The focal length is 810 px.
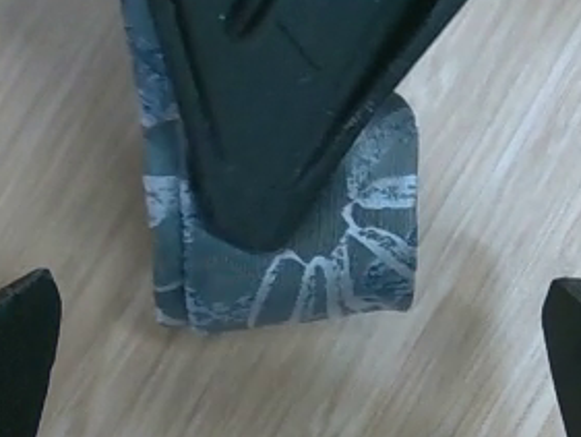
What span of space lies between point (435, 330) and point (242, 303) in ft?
0.177

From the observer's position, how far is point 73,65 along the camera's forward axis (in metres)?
0.172

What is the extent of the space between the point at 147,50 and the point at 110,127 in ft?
0.160

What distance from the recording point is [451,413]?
0.175 m

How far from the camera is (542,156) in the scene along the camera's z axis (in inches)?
6.87

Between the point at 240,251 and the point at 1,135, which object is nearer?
the point at 240,251

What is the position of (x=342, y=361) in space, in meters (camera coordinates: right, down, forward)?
(0.011, 0.030, 0.174)

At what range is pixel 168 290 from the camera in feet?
0.458

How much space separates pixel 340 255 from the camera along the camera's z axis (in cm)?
13.6

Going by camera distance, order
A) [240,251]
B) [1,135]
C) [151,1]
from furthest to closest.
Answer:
[1,135]
[240,251]
[151,1]

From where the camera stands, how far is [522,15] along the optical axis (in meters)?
0.174

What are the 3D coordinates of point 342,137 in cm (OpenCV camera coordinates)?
(0.8, -1.2, 12.2)

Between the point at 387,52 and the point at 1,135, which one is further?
the point at 1,135

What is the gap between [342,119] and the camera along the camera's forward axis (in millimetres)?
121

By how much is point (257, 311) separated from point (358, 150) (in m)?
0.033

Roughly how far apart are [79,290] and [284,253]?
58 mm

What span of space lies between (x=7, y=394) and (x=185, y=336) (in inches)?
2.05

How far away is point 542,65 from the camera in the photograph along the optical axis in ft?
0.572

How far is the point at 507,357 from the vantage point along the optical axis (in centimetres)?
17.5

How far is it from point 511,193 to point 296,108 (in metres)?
0.073

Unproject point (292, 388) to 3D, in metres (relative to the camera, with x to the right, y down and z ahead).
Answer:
(0.001, 0.036, 0.174)

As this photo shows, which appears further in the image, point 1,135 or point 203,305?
point 1,135

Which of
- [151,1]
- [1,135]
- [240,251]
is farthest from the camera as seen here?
[1,135]
